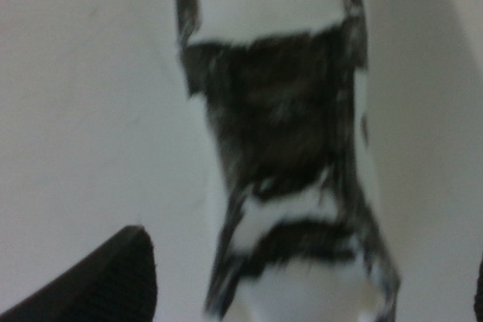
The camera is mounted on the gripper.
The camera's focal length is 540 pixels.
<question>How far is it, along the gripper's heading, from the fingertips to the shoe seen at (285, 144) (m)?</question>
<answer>0.012 meters</answer>
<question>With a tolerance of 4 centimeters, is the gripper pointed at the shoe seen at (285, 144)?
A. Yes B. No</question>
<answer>A. Yes</answer>
